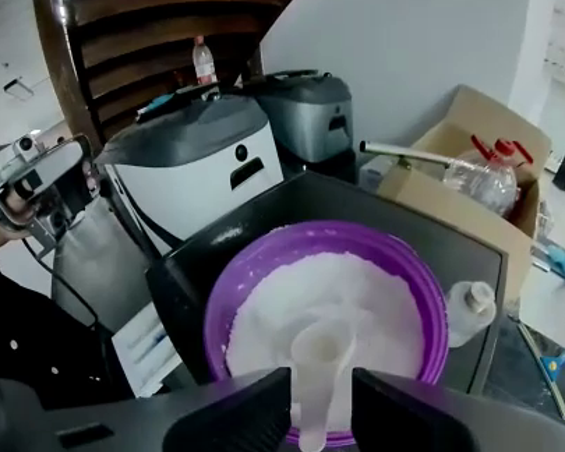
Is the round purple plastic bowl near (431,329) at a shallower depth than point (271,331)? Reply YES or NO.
YES.
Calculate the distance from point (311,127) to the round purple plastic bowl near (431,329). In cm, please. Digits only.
106.9
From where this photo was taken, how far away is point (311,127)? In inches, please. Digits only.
40.1
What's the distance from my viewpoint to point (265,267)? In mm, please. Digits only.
190
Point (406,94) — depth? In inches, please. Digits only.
39.9
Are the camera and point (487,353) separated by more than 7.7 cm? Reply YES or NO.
YES.
